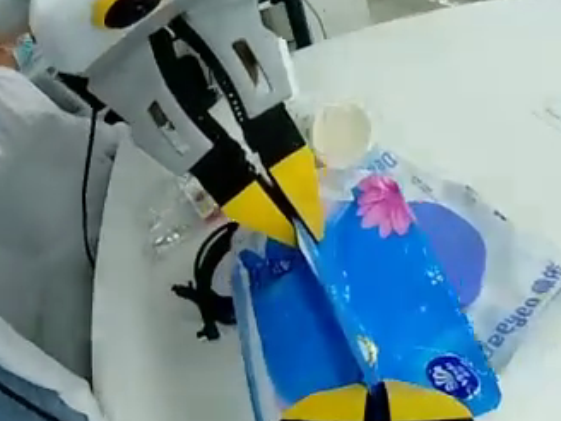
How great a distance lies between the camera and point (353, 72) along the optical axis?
20.73 inches

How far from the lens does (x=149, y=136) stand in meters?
0.15

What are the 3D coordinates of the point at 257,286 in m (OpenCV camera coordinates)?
(-0.012, 0.038, 0.181)

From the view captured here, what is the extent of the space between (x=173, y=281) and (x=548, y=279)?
31.8 centimetres

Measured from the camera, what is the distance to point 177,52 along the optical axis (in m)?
0.15

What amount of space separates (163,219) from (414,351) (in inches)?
11.40

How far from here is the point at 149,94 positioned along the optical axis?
14.5 centimetres

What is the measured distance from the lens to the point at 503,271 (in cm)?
21.3

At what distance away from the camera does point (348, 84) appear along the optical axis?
0.50 m

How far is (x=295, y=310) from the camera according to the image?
161mm

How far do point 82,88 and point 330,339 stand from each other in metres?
0.15

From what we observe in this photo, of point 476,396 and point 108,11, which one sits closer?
point 108,11

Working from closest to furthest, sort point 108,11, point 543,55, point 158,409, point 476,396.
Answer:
1. point 108,11
2. point 476,396
3. point 158,409
4. point 543,55

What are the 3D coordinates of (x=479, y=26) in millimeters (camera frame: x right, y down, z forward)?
(362, -366, 553)

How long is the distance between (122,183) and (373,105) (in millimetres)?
387

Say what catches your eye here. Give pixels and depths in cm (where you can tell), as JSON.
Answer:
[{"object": "black cable", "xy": [206, 291]}, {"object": "small white cup", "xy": [341, 132], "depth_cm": 33.9}]

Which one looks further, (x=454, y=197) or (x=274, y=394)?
(x=454, y=197)

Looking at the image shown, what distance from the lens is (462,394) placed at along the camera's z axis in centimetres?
11.6
